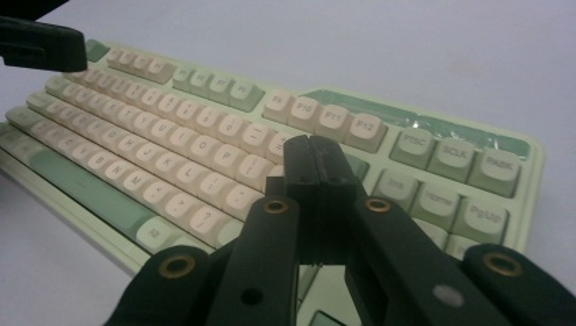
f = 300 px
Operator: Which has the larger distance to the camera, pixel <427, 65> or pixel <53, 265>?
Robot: pixel <427, 65>
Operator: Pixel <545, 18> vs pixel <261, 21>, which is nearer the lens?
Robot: pixel <545, 18>
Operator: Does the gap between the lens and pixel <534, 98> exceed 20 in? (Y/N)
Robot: N
